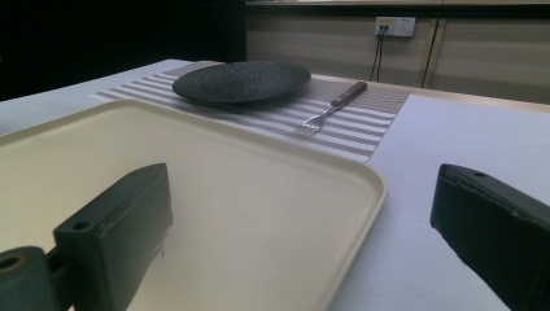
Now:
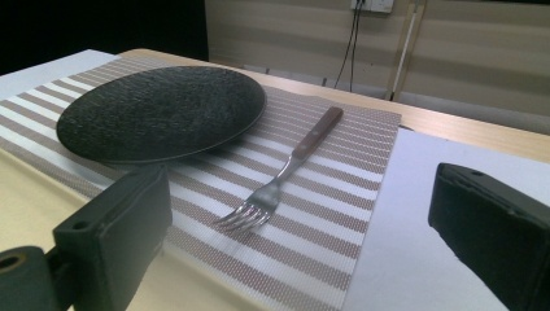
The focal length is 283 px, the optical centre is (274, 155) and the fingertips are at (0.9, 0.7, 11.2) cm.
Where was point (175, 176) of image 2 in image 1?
[252, 115]
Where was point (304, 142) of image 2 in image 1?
[339, 97]
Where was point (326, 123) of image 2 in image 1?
[354, 89]
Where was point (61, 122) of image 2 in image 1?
[173, 88]
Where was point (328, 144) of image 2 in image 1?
[356, 101]
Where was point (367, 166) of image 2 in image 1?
[384, 110]
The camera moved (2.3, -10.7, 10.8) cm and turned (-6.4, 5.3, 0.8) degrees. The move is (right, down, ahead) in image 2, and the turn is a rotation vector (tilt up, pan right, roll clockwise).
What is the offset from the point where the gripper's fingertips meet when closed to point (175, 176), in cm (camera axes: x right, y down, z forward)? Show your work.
Same point in image 1: (252, 115)
Lens distortion: small
Without the rotation = (252, 115) rotated by (6.4, -5.3, -0.8) degrees = (224, 82)
Disparity in y = 82 − 176 = -94 px
Pixels from centre = 82 − 155 = -73 px
Depth = (focal length × move down − pixels from centre × move ahead) ÷ disparity = (283 × (-10.7) − (-73) × 10.8) ÷ (-94) = (-3028.1 − (-788.4)) ÷ (-94) = -2239.7 ÷ (-94) = 23.8 cm
Right of the camera = (x − centre x) × depth ÷ focal length = (175 − 274) × 23.8 ÷ 283 = -8.3 cm
Down from the camera = (y − centre y) × depth ÷ focal length = (176 − 155) × 23.8 ÷ 283 = 1.8 cm
Offset = (right, down, depth) − fingertips = (-8.3, 1.8, 23.8) − (0.9, 0.7, 11.2) = (-9.2, 1.1, 12.6) cm
Between the fingers? no
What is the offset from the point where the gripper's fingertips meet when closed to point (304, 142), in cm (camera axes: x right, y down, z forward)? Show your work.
Same point in image 1: (339, 97)
Lens distortion: small
Without the rotation = (339, 97) rotated by (6.4, -5.3, -0.8) degrees = (312, 64)
Disparity in y = 64 − 142 = -78 px
Pixels from centre = 64 − 155 = -91 px
Depth = (focal length × move down − pixels from centre × move ahead) ÷ disparity = (283 × (-10.7) − (-91) × 10.8) ÷ (-78) = (-3028.1 − (-982.8)) ÷ (-78) = -2045.3 ÷ (-78) = 26.2 cm
Right of the camera = (x − centre x) × depth ÷ focal length = (304 − 274) × 26.2 ÷ 283 = 2.8 cm
Down from the camera = (y − centre y) × depth ÷ focal length = (142 − 155) × 26.2 ÷ 283 = -1.2 cm
Offset = (right, down, depth) − fingertips = (2.8, -1.2, 26.2) − (0.9, 0.7, 11.2) = (1.9, -1.9, 15.0) cm
Between the fingers? no
